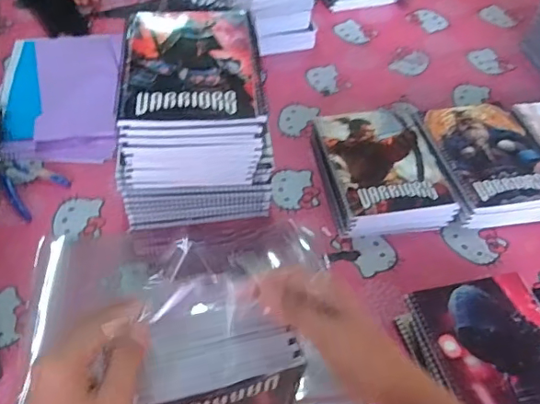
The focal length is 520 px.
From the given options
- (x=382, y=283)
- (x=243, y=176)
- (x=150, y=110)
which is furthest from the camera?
(x=382, y=283)

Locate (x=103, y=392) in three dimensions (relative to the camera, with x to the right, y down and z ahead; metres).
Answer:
(-0.109, 0.124, 0.335)

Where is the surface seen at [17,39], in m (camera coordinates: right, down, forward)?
(-0.510, -0.328, 1.024)

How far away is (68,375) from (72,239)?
416mm

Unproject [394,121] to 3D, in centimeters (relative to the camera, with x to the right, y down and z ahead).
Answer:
(19.3, -12.7, 83.6)

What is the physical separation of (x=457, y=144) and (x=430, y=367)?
14.17 inches

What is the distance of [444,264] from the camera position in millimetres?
742

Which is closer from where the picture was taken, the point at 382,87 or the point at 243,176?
the point at 243,176

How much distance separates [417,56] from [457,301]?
0.567 meters

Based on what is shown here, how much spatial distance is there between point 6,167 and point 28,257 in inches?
6.24

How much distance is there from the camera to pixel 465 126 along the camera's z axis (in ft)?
2.768

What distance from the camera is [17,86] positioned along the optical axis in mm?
899

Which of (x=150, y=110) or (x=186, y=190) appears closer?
(x=150, y=110)

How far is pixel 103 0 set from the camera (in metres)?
1.113

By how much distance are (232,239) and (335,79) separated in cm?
41.5

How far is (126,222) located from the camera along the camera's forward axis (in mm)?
745

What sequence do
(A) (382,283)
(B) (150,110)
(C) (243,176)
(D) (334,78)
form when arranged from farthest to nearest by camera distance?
(D) (334,78) → (A) (382,283) → (C) (243,176) → (B) (150,110)

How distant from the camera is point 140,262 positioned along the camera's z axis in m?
0.714

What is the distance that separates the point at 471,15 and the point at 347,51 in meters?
0.316

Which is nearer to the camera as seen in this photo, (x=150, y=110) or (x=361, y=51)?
(x=150, y=110)

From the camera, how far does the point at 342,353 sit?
0.396 meters

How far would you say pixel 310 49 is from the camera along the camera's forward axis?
1.031 m

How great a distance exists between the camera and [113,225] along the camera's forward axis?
745mm
